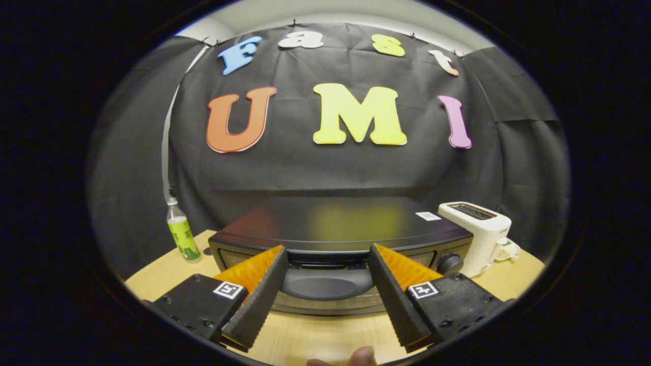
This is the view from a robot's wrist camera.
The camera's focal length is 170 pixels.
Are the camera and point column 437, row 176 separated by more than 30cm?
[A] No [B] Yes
[B]
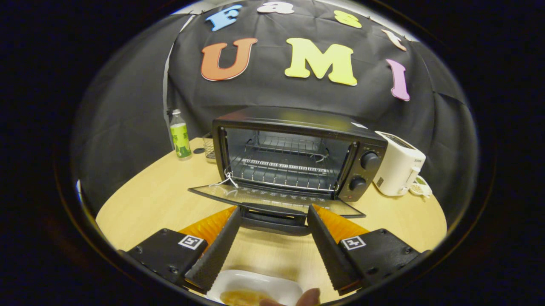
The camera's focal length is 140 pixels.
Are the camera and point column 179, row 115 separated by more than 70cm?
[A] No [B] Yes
[A]
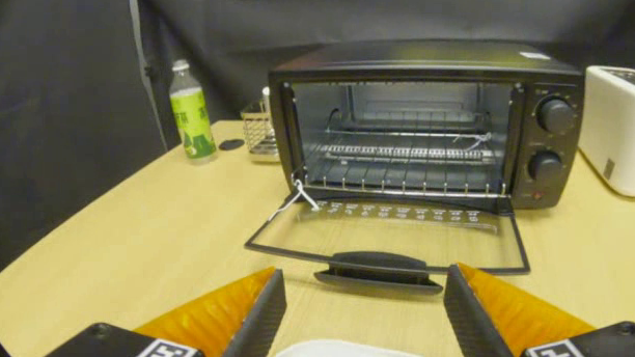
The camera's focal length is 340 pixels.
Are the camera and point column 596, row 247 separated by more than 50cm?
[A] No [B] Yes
[A]
